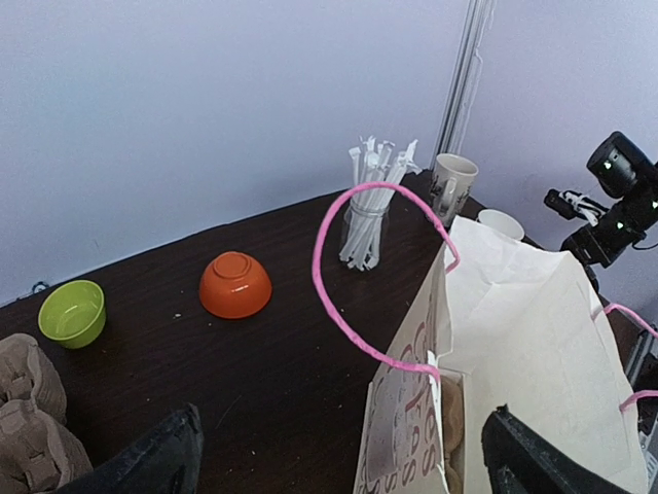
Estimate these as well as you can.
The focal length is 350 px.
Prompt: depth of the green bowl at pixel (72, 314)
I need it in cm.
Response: Its depth is about 42.3 centimeters.

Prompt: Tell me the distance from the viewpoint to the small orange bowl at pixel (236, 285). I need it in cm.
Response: 47.8 centimeters.

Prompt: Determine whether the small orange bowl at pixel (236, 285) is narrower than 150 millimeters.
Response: yes

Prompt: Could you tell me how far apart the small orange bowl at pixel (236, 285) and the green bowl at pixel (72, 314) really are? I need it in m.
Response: Roughly 0.278 meters in a straight line.

